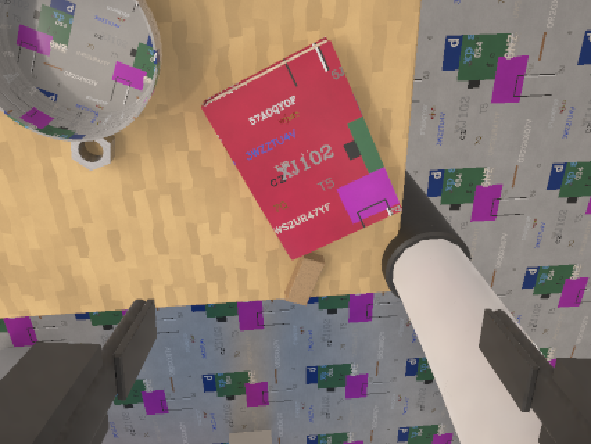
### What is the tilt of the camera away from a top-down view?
Around 29°

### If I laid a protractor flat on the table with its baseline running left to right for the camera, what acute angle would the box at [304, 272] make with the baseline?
Around 70°

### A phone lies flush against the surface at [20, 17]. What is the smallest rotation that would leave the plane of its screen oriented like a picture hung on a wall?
Around 90°

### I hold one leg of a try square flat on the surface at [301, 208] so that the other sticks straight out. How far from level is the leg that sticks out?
Around 90°

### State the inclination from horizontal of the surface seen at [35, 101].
Around 81°

